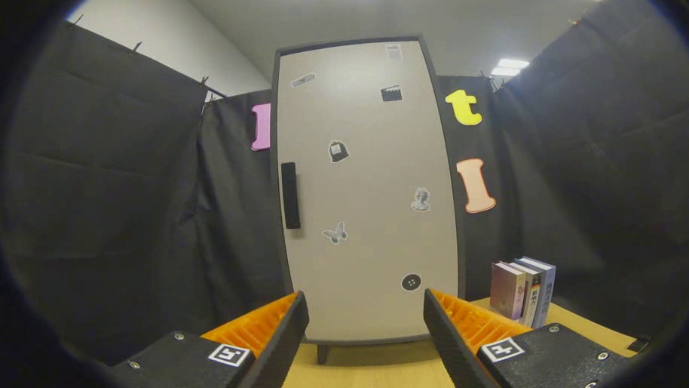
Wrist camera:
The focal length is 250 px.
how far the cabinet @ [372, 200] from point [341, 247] around 120 mm
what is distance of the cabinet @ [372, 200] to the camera around 462 mm
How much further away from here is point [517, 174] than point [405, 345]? around 339 mm
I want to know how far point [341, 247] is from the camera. around 469 mm
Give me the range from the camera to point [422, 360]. around 497 mm
